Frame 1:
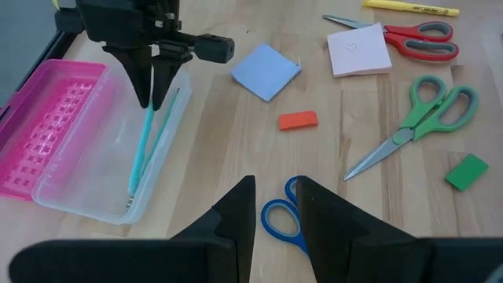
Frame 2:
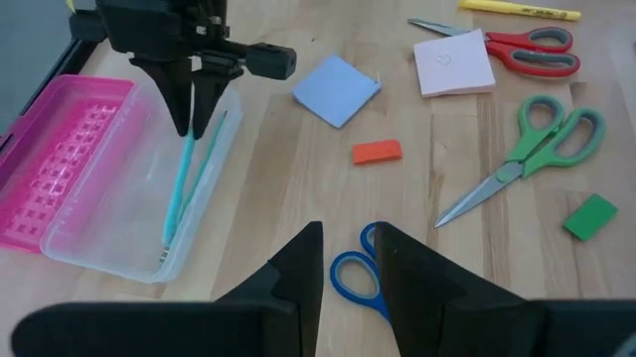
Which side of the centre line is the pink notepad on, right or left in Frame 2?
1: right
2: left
1: right
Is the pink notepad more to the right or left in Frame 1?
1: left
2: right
2: right
